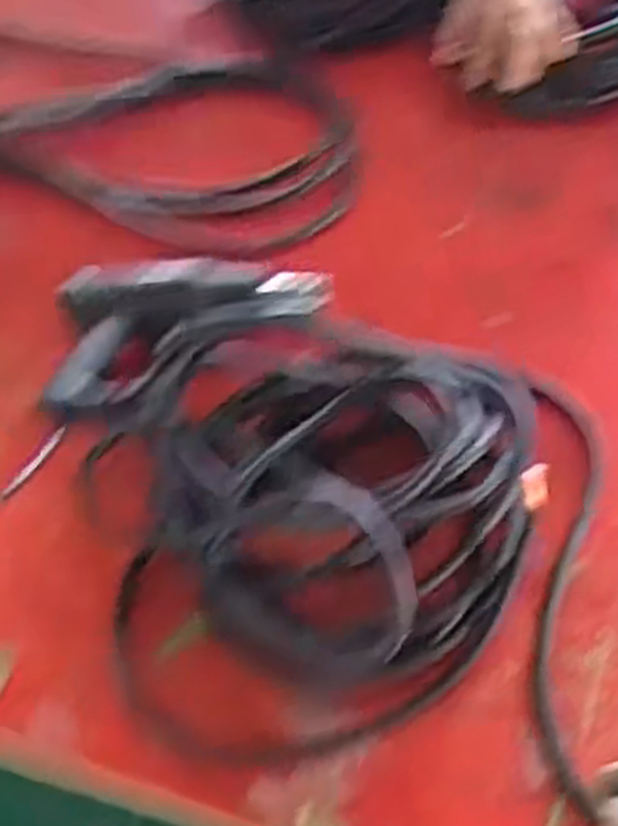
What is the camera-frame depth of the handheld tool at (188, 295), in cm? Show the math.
Edge pixels: (46, 411), (326, 276)
True size parallel to the image plane ≈ 28.3 cm
Apparent size = √((326 - 46)² + (411 - 276)²) = 311 px
Focal length ≈ 1020 px
Distance from the camera = focal length × true size / apparent size = 1020 × 28.3 / 311 = 92.8 cm
